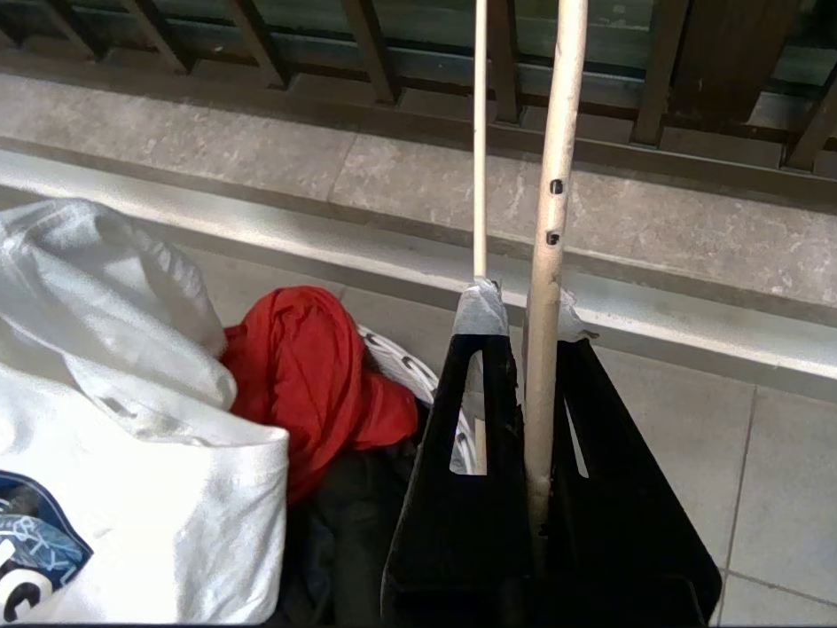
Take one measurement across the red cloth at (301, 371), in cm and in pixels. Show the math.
Physical size ~ 13.4 cm
Edges: (258, 302), (348, 445)
Size in pixels = sqrt((348 - 258)**2 + (445 - 302)**2) = 169 px
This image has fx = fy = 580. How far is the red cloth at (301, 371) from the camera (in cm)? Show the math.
Depth = focal length * physical size / size in pixels = 580 * 13.4 / 169 = 46.0 cm
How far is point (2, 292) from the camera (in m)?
0.265
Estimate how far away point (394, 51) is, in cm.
55.9
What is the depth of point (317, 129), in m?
0.651
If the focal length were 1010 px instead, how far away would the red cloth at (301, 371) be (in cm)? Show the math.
Depth = focal length * physical size / size in pixels = 1010 * 13.4 / 169 = 80.1 cm
